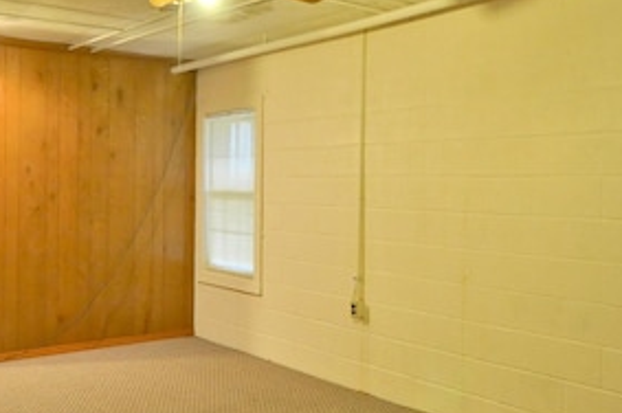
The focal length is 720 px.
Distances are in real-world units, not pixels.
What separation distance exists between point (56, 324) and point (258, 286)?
1655 mm

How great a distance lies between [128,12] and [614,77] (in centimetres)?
296

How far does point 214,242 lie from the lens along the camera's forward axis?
644 centimetres

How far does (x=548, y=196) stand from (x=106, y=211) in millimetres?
3814

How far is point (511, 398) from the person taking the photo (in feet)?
12.8

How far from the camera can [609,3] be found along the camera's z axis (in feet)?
11.1

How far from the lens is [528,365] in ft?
12.5

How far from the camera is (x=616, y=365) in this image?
3.41 metres

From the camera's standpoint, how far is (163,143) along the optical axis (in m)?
6.42

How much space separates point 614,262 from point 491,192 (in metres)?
0.79

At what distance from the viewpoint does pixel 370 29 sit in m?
4.64

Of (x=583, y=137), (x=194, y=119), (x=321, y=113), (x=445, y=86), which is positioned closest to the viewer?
(x=583, y=137)

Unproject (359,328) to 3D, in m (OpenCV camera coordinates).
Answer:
(0.32, 0.80, 4.85)

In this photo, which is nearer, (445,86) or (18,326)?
(445,86)

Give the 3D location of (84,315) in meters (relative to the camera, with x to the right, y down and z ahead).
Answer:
(-1.85, 0.88, 6.03)

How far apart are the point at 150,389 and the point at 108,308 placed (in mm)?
1517

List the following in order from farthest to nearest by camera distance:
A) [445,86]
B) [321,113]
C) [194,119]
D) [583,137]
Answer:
[194,119] → [321,113] → [445,86] → [583,137]

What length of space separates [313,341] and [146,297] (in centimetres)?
184

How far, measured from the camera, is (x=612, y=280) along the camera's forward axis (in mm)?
3417

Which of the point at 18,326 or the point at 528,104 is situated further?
the point at 18,326

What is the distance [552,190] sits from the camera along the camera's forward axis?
3.67 m

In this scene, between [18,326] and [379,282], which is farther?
[18,326]

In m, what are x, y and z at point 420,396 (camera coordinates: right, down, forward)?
(0.66, 1.13, 4.41)
